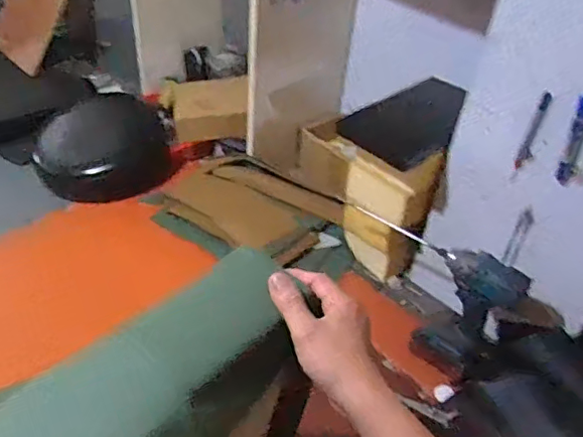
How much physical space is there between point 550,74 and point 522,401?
0.511 meters

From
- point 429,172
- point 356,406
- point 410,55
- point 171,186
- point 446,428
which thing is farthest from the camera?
point 171,186

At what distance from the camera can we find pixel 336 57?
1.345 metres

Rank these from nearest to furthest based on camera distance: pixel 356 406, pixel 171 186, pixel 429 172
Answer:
pixel 356 406, pixel 429 172, pixel 171 186

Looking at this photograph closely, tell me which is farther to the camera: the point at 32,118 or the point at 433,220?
the point at 32,118

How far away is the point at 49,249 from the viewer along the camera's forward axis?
1.194 m

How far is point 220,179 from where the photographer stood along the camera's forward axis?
1284mm

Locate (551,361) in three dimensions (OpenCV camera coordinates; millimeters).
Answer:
(424, 237, 958)

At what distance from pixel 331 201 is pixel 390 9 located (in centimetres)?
40.5

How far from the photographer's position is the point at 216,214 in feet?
4.135

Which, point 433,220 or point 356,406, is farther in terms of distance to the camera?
point 433,220

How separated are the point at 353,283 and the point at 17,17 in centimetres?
124.4

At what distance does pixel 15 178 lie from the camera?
1.345 meters

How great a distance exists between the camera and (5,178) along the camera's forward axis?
1.344 meters

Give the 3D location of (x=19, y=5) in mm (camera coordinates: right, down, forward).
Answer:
(-786, -615, 1587)

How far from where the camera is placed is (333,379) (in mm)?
470

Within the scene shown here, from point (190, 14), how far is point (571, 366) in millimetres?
1214

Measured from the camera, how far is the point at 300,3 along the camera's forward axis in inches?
45.78

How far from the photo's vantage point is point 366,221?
1.138m

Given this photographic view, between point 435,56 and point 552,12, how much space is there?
0.298m

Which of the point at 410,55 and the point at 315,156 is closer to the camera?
the point at 410,55

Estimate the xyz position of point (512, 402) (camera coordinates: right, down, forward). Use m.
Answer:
(0.359, 0.303, 0.946)

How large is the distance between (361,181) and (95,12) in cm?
94.4
